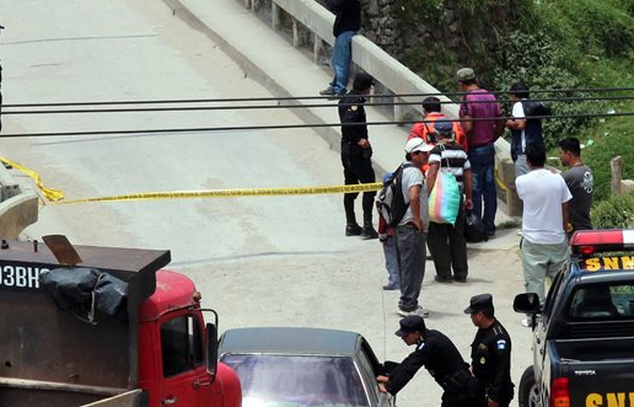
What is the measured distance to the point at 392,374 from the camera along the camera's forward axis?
1468 cm

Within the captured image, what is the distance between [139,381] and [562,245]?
6.45 m

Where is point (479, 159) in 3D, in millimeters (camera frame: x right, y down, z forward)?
(1729, -470, 20955)

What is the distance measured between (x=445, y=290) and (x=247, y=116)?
5.32m

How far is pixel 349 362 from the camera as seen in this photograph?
14493 millimetres

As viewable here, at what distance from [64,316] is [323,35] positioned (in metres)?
13.0

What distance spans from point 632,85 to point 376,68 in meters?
8.41

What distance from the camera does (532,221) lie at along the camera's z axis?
58.6 ft

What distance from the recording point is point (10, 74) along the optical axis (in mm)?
24947

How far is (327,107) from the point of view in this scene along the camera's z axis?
23.7 m

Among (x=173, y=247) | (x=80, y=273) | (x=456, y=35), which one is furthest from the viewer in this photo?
(x=456, y=35)

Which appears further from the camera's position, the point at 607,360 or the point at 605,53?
the point at 605,53

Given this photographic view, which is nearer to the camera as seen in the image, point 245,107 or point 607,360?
point 607,360

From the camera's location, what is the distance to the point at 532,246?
1794cm

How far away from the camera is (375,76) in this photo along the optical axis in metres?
24.3

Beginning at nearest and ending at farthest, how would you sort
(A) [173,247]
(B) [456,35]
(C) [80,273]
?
(C) [80,273], (A) [173,247], (B) [456,35]

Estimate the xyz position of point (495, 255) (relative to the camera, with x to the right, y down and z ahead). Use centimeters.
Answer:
(188, 54, 2074)

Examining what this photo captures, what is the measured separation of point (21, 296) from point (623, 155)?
15778 millimetres

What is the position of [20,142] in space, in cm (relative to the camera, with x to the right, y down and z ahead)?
(-351, -73, 2329)

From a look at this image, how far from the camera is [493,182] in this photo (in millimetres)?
21104

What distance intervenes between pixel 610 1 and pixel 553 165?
9.12 m

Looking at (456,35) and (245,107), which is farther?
(456,35)

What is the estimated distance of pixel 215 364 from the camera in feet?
43.0
